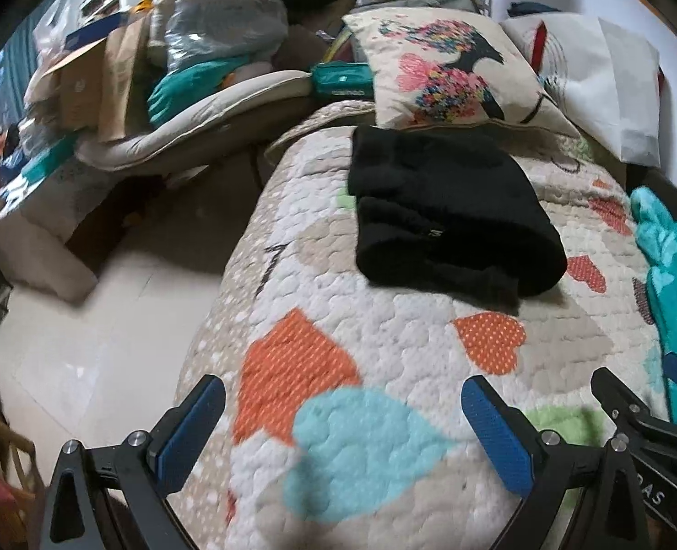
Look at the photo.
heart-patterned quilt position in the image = (344,353)
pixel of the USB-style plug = Not in frame
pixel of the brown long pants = Not in frame
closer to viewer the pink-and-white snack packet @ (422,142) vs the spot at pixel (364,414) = Not found
